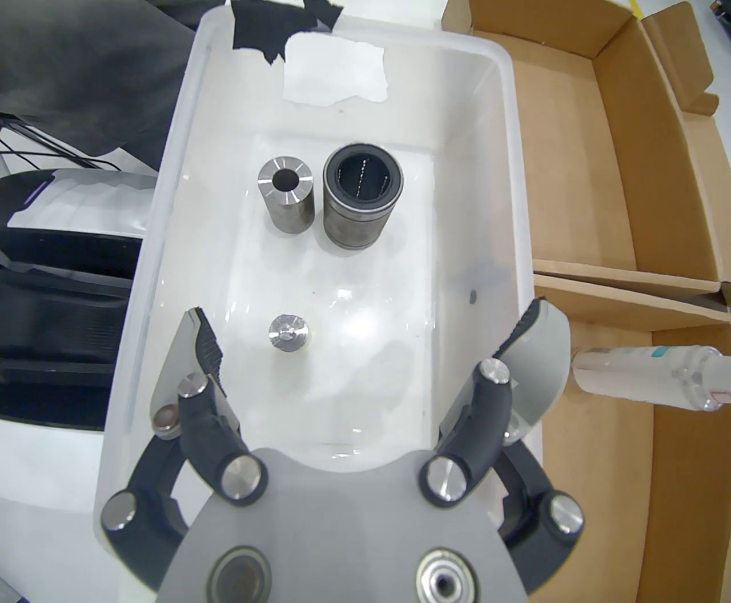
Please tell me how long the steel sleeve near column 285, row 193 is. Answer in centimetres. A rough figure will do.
6cm

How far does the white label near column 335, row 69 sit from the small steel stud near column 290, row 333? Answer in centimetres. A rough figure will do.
19cm

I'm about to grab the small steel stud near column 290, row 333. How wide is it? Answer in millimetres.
25mm

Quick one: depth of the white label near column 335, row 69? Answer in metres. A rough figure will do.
0.19m

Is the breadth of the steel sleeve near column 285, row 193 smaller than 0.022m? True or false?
False

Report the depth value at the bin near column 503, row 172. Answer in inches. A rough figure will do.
6in

